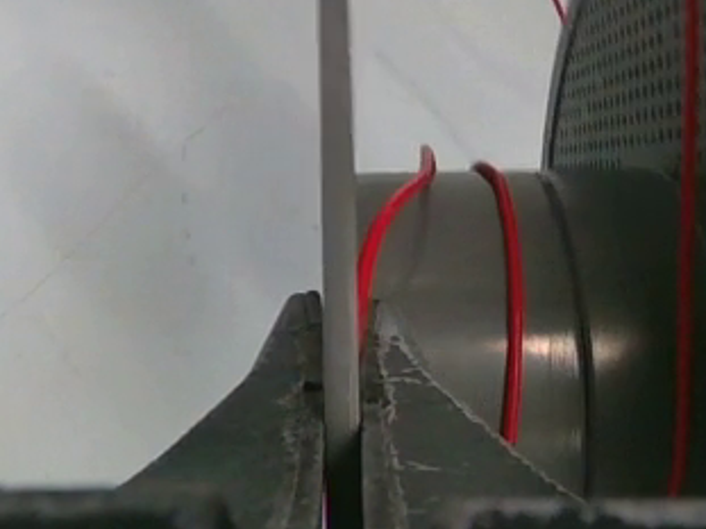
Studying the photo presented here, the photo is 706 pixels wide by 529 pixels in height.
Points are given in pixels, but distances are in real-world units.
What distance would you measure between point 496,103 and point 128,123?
0.16 meters

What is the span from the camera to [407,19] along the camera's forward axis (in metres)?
0.41

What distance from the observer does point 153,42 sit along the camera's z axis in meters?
0.42

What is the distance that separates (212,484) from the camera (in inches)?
3.05

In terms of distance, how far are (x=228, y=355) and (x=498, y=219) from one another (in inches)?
9.90

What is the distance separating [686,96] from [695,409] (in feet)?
0.17

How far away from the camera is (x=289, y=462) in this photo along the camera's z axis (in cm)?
8.3

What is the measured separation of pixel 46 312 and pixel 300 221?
114 mm

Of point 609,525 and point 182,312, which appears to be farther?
point 182,312

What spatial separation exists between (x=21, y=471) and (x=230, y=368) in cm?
9.5

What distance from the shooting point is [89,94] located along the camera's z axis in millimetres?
424

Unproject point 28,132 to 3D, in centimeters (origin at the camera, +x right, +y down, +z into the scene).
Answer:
(-14.2, -5.8, 42.5)

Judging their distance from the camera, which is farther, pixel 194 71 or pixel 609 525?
pixel 194 71

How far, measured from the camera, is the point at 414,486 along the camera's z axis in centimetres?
7.7

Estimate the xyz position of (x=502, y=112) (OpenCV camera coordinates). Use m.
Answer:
(0.062, -0.063, 0.401)

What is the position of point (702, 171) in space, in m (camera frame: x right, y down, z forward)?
(0.057, -0.015, 0.157)

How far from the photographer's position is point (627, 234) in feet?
0.53

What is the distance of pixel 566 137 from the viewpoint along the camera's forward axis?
0.23m

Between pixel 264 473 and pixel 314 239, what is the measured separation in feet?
1.07

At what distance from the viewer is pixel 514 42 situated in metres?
0.41
